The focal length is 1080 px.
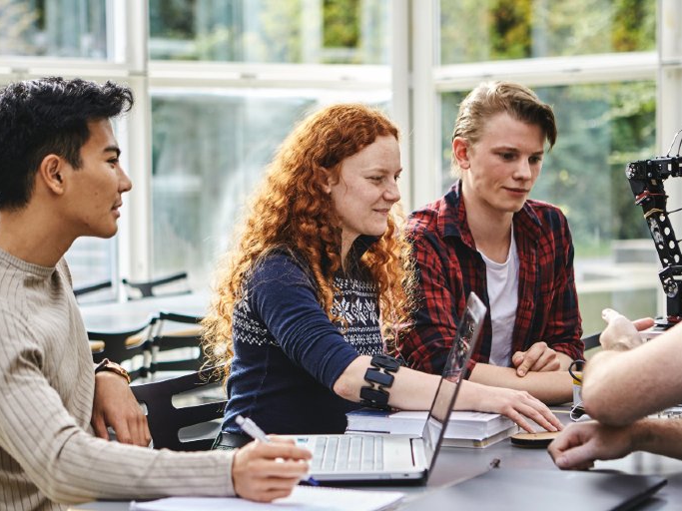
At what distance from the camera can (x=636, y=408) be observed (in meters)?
1.56

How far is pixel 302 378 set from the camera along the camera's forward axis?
2.19 meters

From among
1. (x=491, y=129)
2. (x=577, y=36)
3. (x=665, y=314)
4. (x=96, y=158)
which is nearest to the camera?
(x=96, y=158)

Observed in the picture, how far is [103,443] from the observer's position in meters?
1.54

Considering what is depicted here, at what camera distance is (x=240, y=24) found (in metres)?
6.28

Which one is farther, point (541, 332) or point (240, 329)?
point (541, 332)

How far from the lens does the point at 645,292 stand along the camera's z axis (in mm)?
5595

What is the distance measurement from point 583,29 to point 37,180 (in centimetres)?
450

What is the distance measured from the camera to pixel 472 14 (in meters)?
6.22

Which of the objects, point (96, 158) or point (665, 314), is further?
point (665, 314)

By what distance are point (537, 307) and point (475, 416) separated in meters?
0.88

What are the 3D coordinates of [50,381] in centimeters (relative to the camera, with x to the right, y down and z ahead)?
(-47, 21, 175)

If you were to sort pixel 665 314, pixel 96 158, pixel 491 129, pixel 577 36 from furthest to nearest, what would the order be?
1. pixel 577 36
2. pixel 491 129
3. pixel 665 314
4. pixel 96 158

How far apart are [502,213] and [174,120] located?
3687mm

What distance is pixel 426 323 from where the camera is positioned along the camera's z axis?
2.60 meters

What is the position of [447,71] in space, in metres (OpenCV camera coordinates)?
(0.62, -1.07, 6.30)

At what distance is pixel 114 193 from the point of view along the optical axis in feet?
5.99

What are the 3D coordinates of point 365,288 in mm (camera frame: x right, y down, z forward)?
(56, 75, 2421)

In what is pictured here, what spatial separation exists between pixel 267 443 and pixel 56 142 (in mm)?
625

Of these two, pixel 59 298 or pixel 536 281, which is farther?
pixel 536 281

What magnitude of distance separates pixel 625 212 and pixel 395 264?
3.48 meters

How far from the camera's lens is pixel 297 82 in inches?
251

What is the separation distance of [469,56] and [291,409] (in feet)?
14.5
